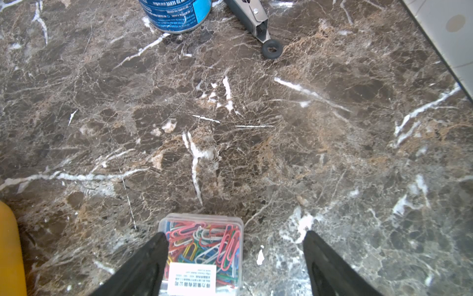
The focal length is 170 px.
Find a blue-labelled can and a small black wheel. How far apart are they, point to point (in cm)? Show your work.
Blue-labelled can: at (176, 16), depth ~ 18.2 cm
Small black wheel: at (271, 48), depth ~ 18.8 cm
Gap in the image plane ~ 11.0 cm
Depth gap = 18.8 - 18.2 = 0.6 cm
Straight-line distance = sqrt(gap in the image plane**2 + depth gap**2) = sqrt(11.0**2 + 0.6**2) = 11.0 cm
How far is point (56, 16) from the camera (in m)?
0.213
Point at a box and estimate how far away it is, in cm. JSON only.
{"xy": [202, 270], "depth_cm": 12.3}
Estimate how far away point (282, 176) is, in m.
0.161
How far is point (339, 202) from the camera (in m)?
0.154
